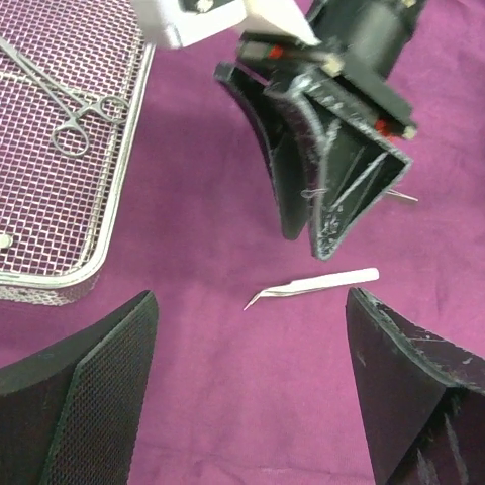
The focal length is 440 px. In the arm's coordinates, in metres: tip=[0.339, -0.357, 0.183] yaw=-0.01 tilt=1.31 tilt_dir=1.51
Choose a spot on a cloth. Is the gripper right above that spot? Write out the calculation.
Cloth: at (252, 419)
Going straight down, the gripper lands at: (199, 369)
Gap right in the picture ≈ 0.036 m
Gap up in the picture ≈ -0.031 m
Picture right, in the arm's axes = (cos(yaw), sin(yaw)) = (cos(-0.01), sin(-0.01)) = (1.000, -0.010)
Picture up, in the arm's axes = (-sin(yaw), cos(yaw)) = (0.010, 1.000)
Move = gap right × picture right + gap up × picture up = 0.036 × (1.000, -0.010) + (-0.031) × (0.010, 1.000) = (0.036, -0.031) m
Target = tip + move = (0.339, -0.357) + (0.036, -0.031) = (0.375, -0.388) m
Distance to move = √(0.036² + (-0.031)²) = 0.048 m
Lined up (within 0.02 m)? 0.048 ≥ 0.02, so no
